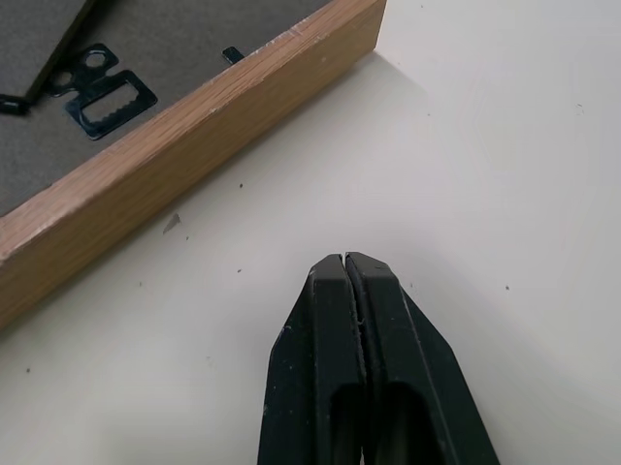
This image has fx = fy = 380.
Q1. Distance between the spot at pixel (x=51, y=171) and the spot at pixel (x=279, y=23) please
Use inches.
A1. 3.4 in

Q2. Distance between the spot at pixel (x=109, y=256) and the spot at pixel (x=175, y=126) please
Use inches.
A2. 1.7 in

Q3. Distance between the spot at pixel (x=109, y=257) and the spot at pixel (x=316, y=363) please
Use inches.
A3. 3.1 in

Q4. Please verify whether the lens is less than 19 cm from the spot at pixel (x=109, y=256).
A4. yep

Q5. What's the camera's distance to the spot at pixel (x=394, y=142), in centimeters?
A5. 13.3 cm

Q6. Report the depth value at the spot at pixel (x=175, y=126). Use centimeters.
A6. 9.8 cm

